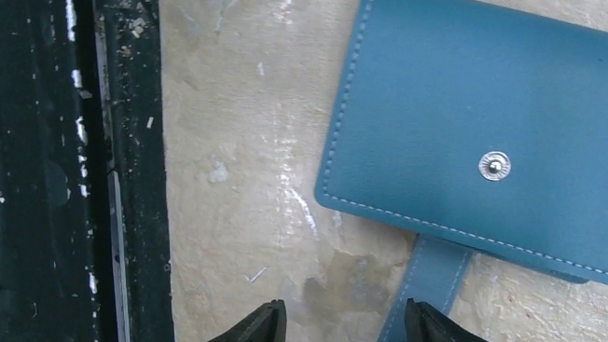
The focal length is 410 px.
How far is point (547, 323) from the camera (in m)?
0.155
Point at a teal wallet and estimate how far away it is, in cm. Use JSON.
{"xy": [520, 120], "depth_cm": 11.8}
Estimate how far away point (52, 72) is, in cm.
16.7
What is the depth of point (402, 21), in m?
0.119
